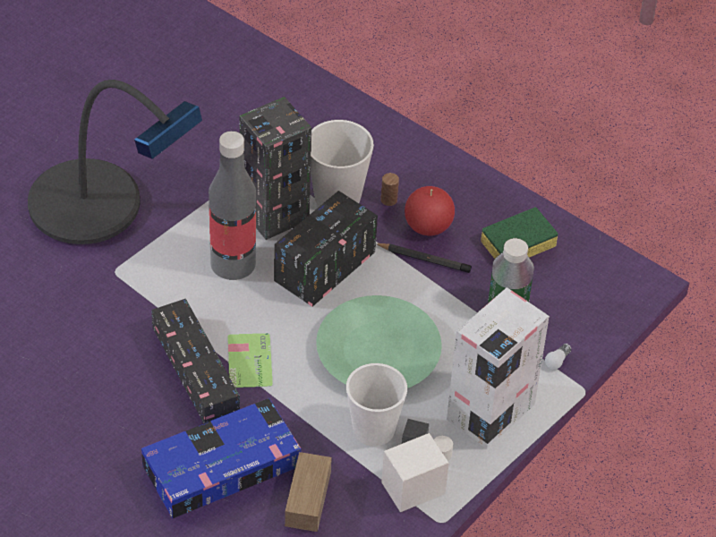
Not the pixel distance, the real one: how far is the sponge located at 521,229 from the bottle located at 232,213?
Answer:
0.40 m
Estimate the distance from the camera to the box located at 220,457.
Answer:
2.55 m
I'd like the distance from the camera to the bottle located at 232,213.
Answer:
2.69 m
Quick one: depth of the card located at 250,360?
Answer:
2.70 m
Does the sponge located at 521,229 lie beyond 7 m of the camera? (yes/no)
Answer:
no
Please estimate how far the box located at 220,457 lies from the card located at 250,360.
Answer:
0.19 m
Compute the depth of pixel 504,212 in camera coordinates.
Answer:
2.89 m
